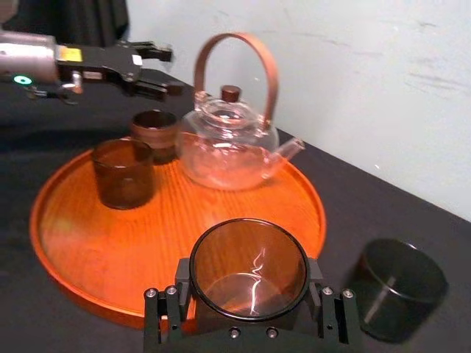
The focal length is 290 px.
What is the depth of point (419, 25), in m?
0.377
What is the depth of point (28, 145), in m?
0.438
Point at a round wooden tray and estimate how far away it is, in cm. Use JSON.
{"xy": [104, 254], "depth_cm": 27.8}
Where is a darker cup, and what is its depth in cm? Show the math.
Location: (409, 287)
Edge pixels: (365, 331), (419, 250)
Size in the image = sqrt((419 - 365)^2 + (331 - 250)^2) = 97 px
Real size ≈ 8.4 cm
Depth = focal length * real size / size in the image = 290 * 8.4 / 97 = 25.1 cm
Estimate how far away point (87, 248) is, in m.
0.281
